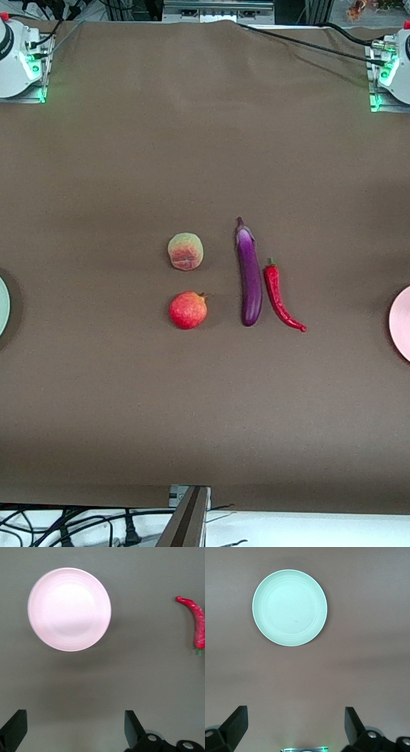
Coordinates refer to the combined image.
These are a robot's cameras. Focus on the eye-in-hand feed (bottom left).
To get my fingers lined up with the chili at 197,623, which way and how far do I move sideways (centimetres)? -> right 30.0
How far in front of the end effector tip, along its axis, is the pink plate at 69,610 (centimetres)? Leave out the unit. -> 26.1
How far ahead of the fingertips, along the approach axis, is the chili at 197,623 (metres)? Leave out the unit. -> 0.277
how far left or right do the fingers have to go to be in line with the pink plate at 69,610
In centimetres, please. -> left 3.3
